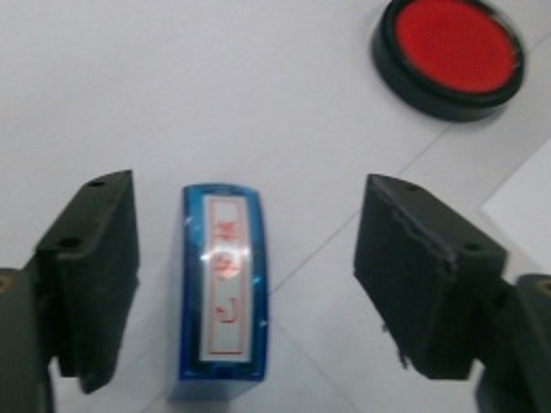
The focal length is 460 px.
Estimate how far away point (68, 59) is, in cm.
18.4
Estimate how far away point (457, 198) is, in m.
0.186
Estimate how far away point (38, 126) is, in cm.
17.1
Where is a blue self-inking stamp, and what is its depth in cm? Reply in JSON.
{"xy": [223, 349], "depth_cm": 9.6}
